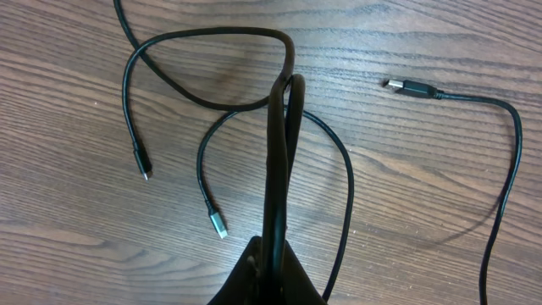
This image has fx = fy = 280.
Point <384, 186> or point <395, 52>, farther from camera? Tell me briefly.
The farther one is point <384, 186>.
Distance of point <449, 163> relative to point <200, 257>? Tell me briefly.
About 26.5 centimeters.
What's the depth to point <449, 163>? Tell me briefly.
Depth: 26.0 centimeters.
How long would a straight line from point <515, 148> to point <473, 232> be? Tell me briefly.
Roughly 9.3 centimeters in a straight line.
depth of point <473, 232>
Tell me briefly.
Depth: 28.3 centimeters.
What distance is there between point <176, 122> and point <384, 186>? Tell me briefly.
It's about 20.5 centimeters.
